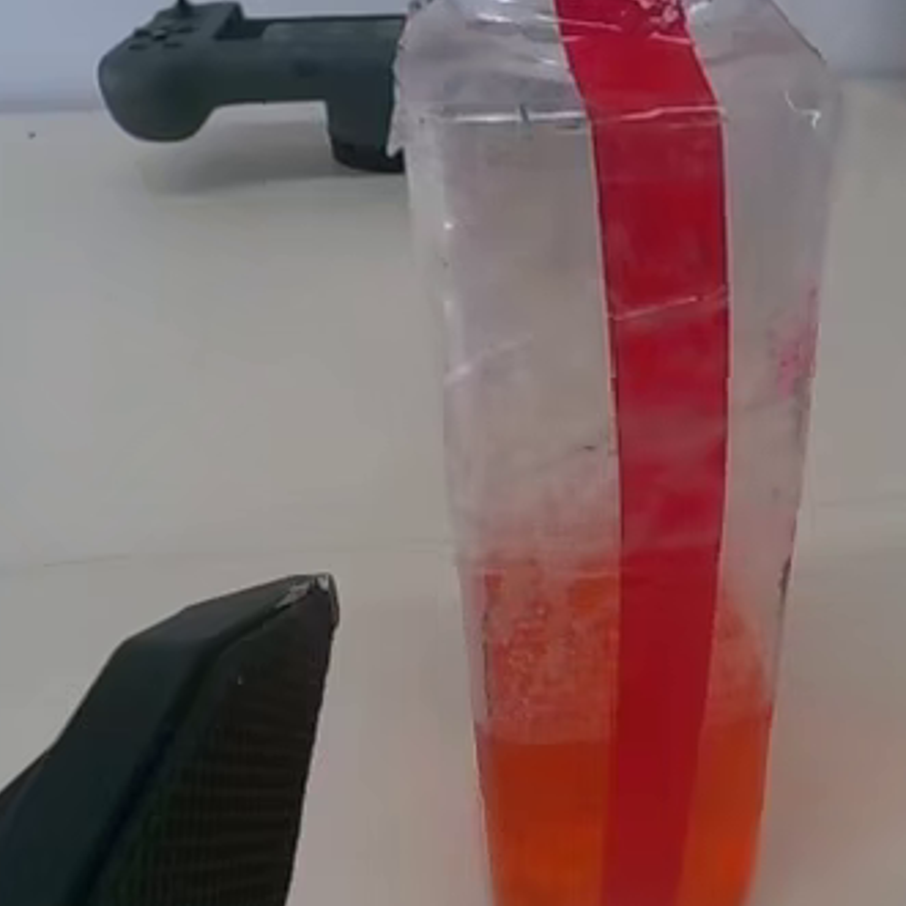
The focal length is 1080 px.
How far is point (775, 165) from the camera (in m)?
0.107
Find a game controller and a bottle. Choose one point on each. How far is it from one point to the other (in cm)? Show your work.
Game controller: pixel (195, 58), depth ≈ 42.4 cm
Bottle: pixel (622, 124), depth ≈ 10.3 cm
Difference across the image ≈ 22.0 cm
Depth difference = 42.4 - 10.3 = 32.1 cm
Distance = sqrt(difference across the image^2 + depth difference^2) = sqrt(22.0^2 + 32.1^2) = 38.9 cm
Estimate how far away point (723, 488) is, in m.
0.126
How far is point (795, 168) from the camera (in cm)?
10.9
